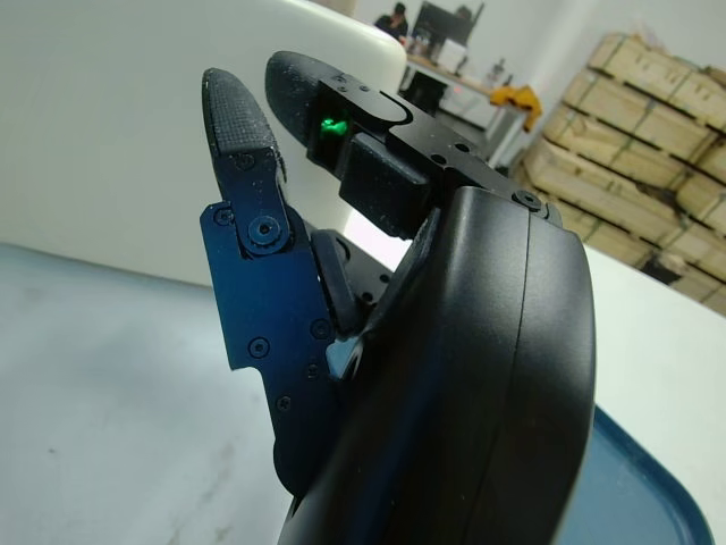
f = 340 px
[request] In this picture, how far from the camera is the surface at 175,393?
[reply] Roughly 177 millimeters from the viewpoint.
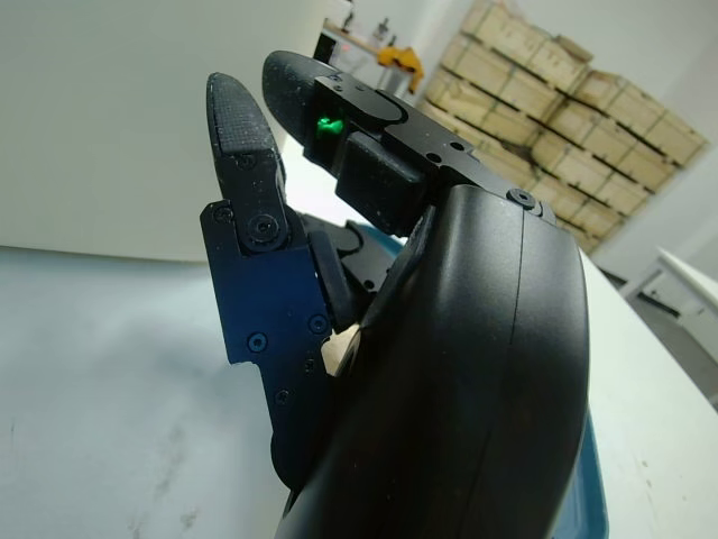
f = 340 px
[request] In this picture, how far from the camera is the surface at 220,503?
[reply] Roughly 138 millimeters from the viewpoint.
